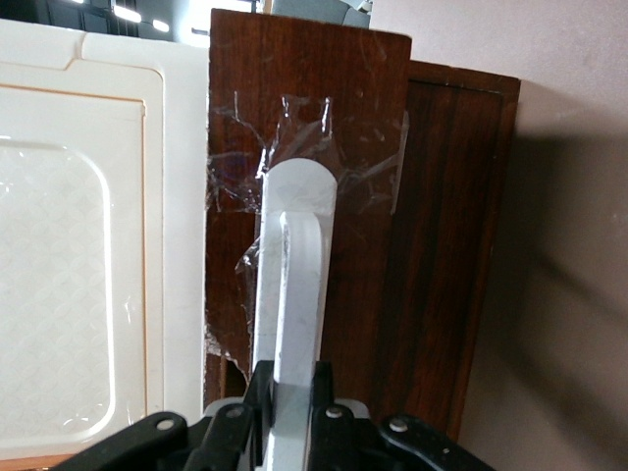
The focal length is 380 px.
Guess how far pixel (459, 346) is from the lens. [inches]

11.8

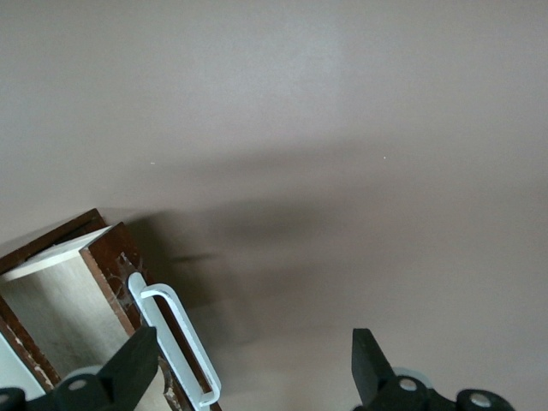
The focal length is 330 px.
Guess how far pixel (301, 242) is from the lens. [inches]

20.1

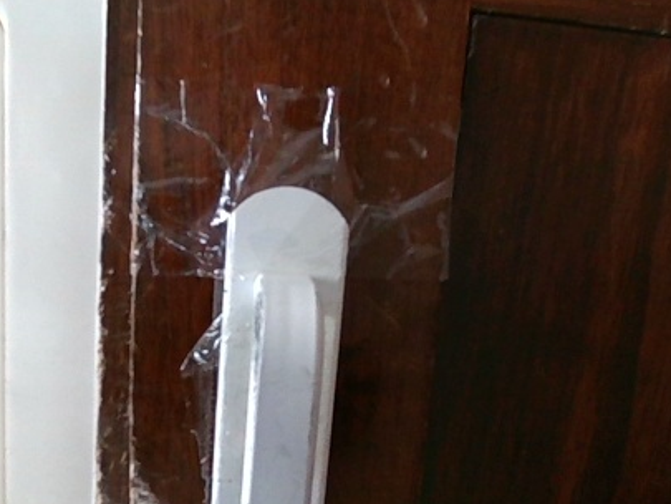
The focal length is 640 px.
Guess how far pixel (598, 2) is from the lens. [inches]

7.3

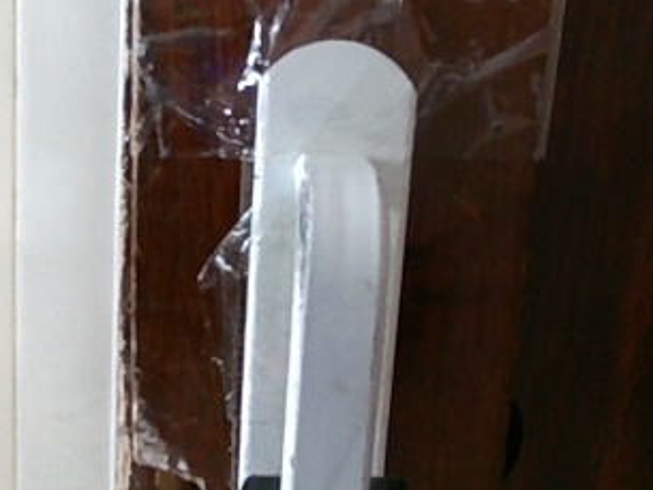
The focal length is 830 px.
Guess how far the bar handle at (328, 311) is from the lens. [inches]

5.3

